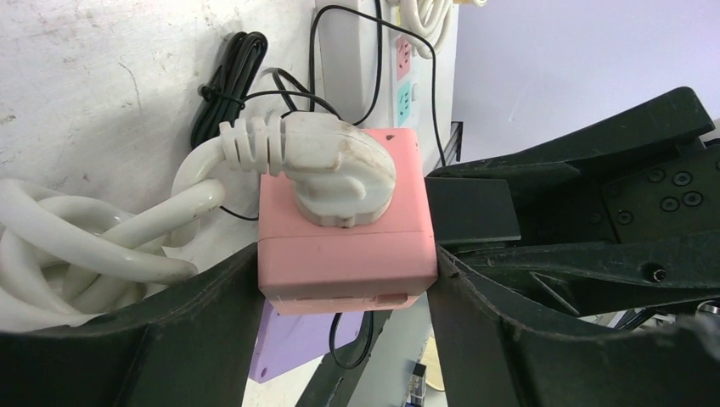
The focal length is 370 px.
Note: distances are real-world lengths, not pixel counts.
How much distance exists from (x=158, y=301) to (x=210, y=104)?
108 millimetres

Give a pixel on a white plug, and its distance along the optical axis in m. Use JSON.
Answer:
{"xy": [340, 174], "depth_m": 0.108}

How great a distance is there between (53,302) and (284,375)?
22.9 centimetres

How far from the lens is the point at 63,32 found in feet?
0.38

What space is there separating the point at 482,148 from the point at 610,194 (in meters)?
0.62

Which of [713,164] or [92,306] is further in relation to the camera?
[713,164]

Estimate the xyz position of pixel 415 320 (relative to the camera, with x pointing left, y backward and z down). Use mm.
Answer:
(-121, -770, 235)

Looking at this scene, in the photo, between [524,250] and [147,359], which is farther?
[524,250]

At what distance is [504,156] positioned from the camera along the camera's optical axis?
0.555 ft

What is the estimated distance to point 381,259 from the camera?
0.12 metres

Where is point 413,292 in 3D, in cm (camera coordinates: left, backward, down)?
(-1.9, -13.0, 3.0)

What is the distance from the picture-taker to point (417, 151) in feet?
0.45

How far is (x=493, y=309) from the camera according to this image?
0.08m

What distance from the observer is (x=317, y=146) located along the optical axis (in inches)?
3.99

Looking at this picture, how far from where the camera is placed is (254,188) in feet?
0.70

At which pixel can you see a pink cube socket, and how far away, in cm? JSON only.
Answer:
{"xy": [344, 263], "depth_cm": 11.8}

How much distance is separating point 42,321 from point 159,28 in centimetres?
11.2

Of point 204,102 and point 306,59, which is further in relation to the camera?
point 306,59

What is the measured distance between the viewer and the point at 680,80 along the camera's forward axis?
1.847ft
